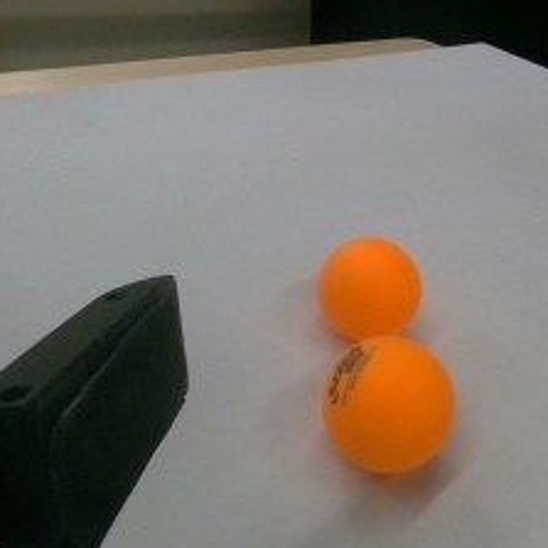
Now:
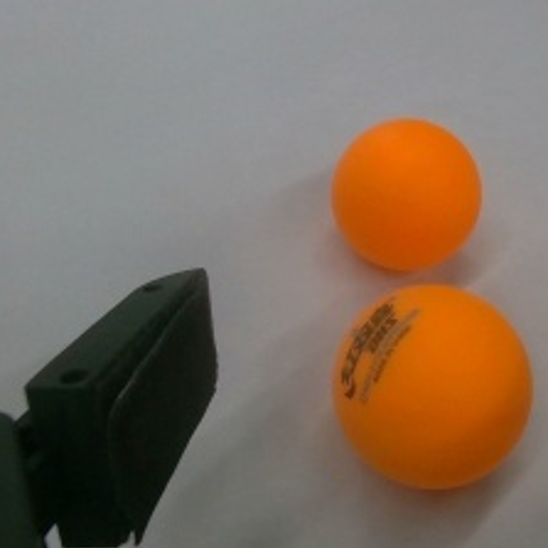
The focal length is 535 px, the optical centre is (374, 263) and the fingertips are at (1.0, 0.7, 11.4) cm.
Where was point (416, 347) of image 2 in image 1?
[378, 368]
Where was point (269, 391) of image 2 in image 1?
[271, 424]
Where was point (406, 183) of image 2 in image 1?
[369, 277]
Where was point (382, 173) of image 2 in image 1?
[352, 271]
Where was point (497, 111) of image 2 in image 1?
[439, 237]
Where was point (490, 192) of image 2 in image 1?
[429, 289]
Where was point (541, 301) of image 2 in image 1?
[472, 364]
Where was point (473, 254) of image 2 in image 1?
[421, 333]
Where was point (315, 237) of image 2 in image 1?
[304, 323]
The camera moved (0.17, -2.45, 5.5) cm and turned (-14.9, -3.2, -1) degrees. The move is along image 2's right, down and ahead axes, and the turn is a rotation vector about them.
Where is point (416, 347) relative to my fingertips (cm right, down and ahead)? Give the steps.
Match in image 1: (378, 368)
Lens distortion: small
Without the rotation = (378, 368) rotated by (14.9, 3.2, 1) degrees = (407, 228)
Parallax in y = 228 - 347 = -119 px
Pixels from centre = 228 - 263 = -35 px
Depth = (focal length * move down - pixels from centre * move ahead) / parallax = (535 * (-2.45) - (-35) * 5.5) / (-119) = (-1310.75 - (-192.5)) / (-119) = -1118.25 / (-119) = 9.4 cm
Right of the camera = (x - centre x) * depth / focal length = (416 - 374) * 9.4 / 535 = 0.7 cm
Down from the camera = (y - centre y) * depth / focal length = (347 - 263) * 9.4 / 535 = 1.5 cm
Offset = (right, down, depth) - fingertips = (0.7, 1.5, 9.4) - (1.0, 0.7, 11.4) = (-0.3, 0.8, -2.0) cm
Is that point where the fingertips would close? yes
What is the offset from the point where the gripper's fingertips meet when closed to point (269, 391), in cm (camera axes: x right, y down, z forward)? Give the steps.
Match in image 1: (271, 424)
Lens distortion: small
Without the rotation = (271, 424) rotated by (14.9, 3.2, 1) degrees = (304, 278)
Parallax in y = 278 - 391 = -113 px
Pixels from centre = 278 - 263 = 15 px
Depth = (focal length * move down - pixels from centre * move ahead) / parallax = (535 * (-2.45) - 15 * 5.5) / (-113) = (-1310.75 - 82.5) / (-113) = -1393.25 / (-113) = 12.3 cm
Right of the camera = (x - centre x) * depth / focal length = (269 - 374) * 12.3 / 535 = -2.4 cm
Down from the camera = (y - centre y) * depth / focal length = (391 - 263) * 12.3 / 535 = 2.9 cm
Offset = (right, down, depth) - fingertips = (-2.4, 2.9, 12.3) - (1.0, 0.7, 11.4) = (-3.4, 2.2, 0.9) cm
Is that point where the fingertips would close? no
